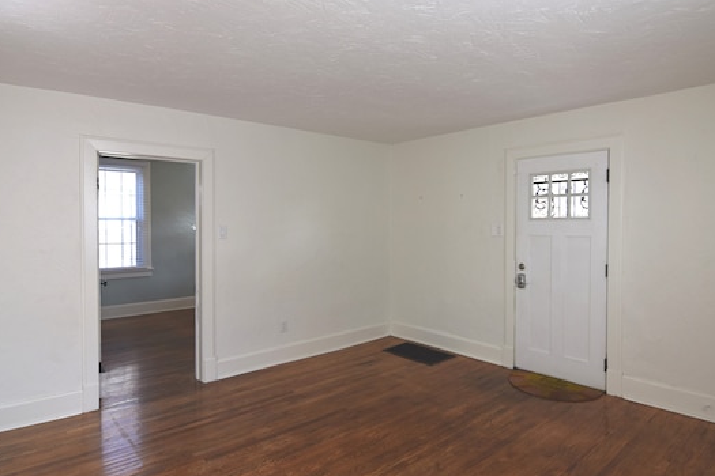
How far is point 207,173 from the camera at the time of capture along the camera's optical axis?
159 inches

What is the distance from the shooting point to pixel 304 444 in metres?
2.92

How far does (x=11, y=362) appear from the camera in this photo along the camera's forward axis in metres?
3.15

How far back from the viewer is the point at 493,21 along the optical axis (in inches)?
82.5

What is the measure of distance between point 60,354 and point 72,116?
1.80 m

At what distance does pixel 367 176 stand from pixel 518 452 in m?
3.42

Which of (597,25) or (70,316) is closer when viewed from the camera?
(597,25)

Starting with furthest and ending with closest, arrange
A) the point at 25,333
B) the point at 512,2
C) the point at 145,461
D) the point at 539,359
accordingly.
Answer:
the point at 539,359 > the point at 25,333 > the point at 145,461 > the point at 512,2

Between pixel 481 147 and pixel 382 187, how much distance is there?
1398mm

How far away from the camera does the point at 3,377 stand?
312cm

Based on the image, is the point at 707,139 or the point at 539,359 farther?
the point at 539,359

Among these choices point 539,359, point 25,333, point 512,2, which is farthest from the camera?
point 539,359

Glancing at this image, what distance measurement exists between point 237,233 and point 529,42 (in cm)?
299

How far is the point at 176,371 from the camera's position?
4.37 m

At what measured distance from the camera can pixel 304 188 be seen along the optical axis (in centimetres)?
476

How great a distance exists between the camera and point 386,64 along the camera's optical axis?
8.78 feet

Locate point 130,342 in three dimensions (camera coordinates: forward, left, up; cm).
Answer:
(549, 281, -128)

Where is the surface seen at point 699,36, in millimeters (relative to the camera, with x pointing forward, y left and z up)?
(2260, -1768, 1046)

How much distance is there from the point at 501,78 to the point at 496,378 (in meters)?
2.64

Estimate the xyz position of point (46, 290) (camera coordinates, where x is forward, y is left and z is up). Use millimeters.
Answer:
(3280, 2289, -385)

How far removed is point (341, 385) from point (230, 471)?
4.80 ft

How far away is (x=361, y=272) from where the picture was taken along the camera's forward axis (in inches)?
210

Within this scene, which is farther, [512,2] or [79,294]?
[79,294]
